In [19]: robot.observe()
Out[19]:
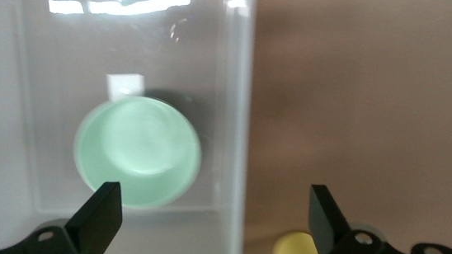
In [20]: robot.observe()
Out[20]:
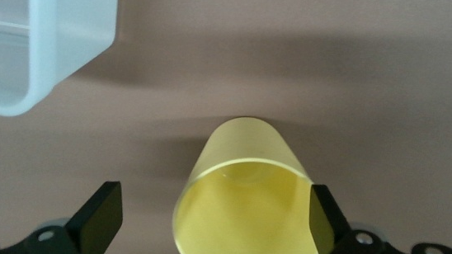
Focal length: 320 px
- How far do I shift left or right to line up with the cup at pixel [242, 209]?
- 0.014 meters right
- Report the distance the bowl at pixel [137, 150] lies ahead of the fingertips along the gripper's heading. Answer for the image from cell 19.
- 0.199 meters
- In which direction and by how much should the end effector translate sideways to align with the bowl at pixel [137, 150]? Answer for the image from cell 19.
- 0.104 meters left
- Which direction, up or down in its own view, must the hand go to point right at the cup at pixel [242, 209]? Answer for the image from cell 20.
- down
